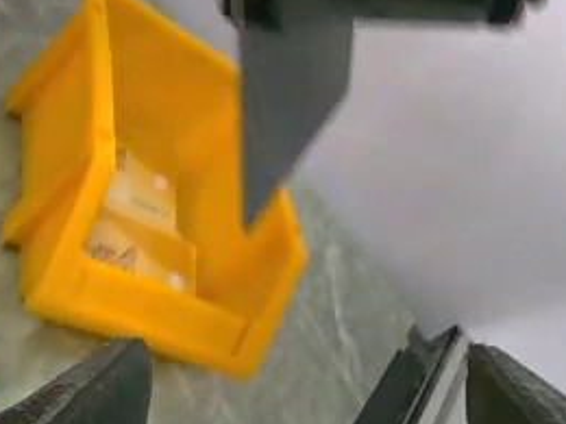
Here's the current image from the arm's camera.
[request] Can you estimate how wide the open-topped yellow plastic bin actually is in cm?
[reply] 15.8
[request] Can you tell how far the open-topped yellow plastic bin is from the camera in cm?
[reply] 36.2
